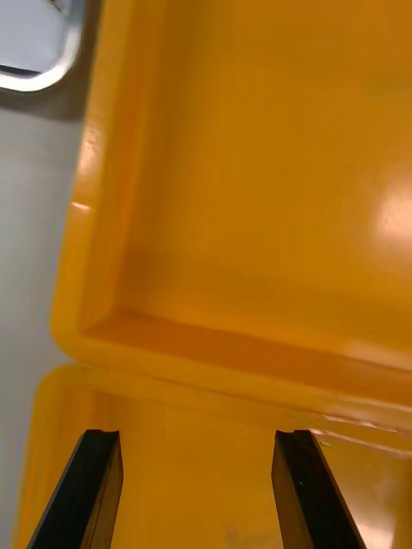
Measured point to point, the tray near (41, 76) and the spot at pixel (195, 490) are 327 millimeters apart.
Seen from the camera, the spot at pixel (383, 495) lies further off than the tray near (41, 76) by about 55 millimeters.
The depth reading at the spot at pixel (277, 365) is 222 millimeters.
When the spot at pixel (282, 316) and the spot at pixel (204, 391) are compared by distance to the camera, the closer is the spot at pixel (204, 391).
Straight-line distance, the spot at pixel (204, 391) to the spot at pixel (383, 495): 194 millimeters.
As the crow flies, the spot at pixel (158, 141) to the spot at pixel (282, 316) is 160 millimeters.
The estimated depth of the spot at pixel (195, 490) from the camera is 278 millimeters.
